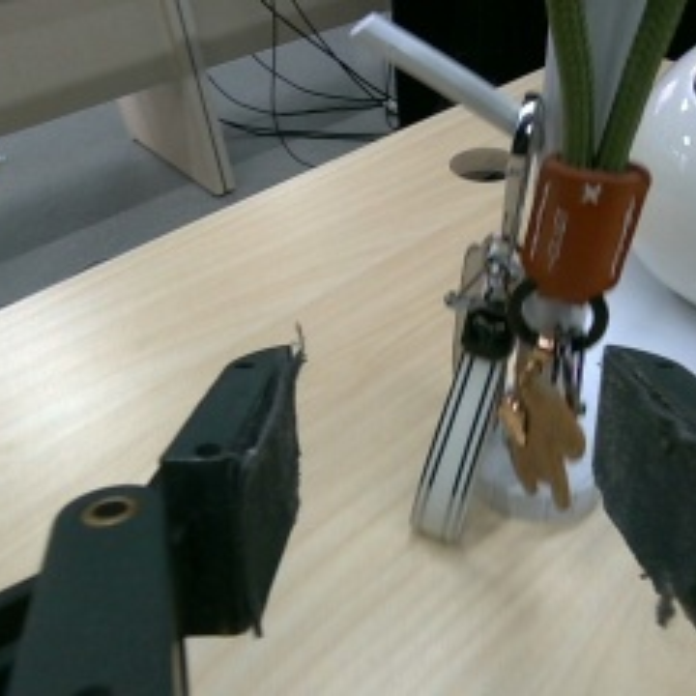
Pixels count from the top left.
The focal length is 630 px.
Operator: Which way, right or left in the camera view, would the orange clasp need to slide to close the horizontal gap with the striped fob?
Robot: left
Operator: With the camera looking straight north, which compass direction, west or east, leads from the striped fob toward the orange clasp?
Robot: east
